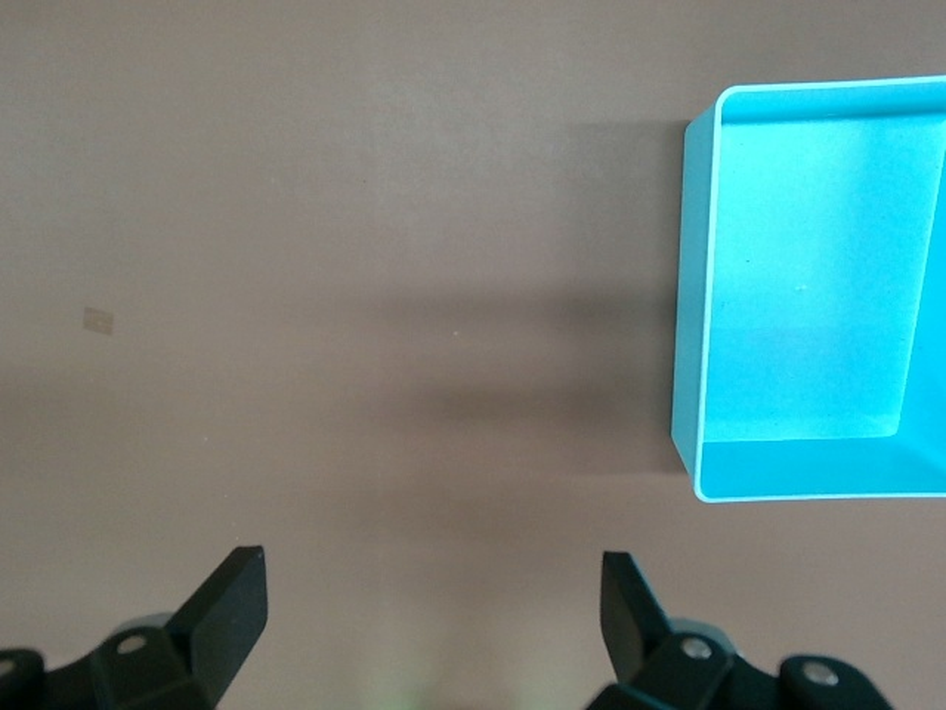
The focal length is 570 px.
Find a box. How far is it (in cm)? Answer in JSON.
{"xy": [809, 369], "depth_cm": 54.4}
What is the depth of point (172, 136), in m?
0.51
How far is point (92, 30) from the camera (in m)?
0.49
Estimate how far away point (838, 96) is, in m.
0.42
